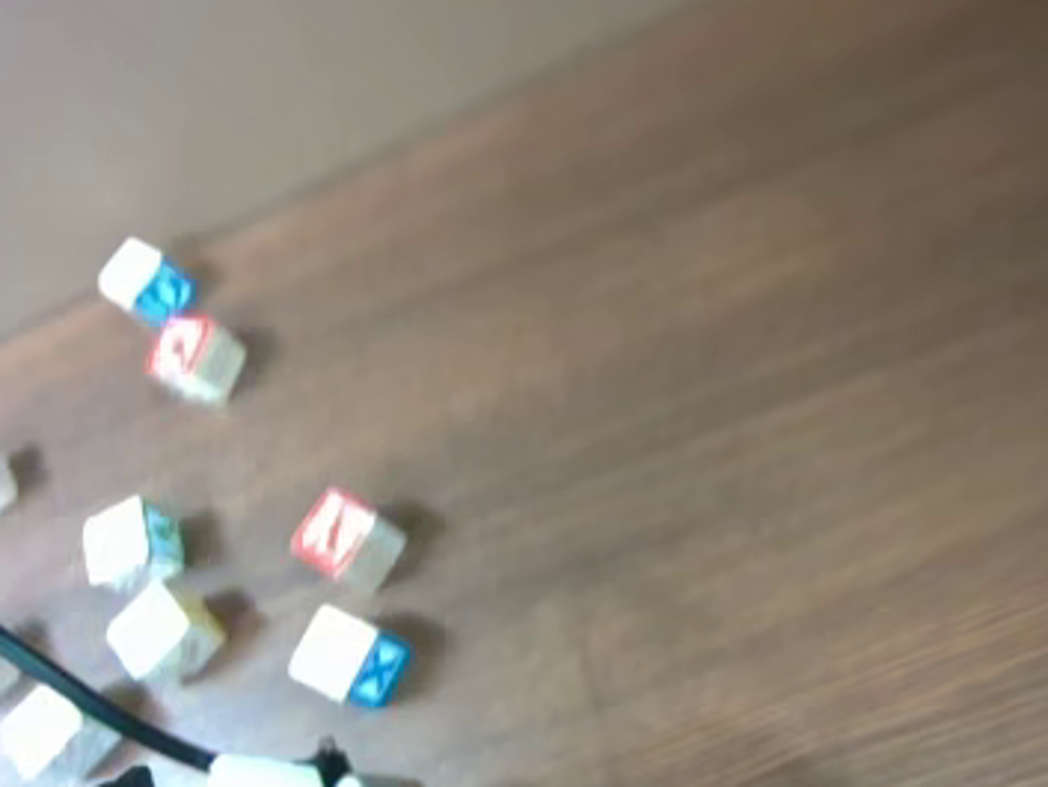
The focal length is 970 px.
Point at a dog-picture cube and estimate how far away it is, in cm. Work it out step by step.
Location: (132, 536)
Opposite edges: (120, 502), (142, 583)
Size in pixels = √((142 - 120)² + (583 - 502)²) = 84 px
Actual size ≈ 3.9 cm
Distance = focal length · actual size / size in pixels = 970 · 3.9 / 84 = 45.0 cm
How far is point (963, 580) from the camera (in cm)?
36.4
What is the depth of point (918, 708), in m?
0.35
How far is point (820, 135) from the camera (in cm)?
47.0
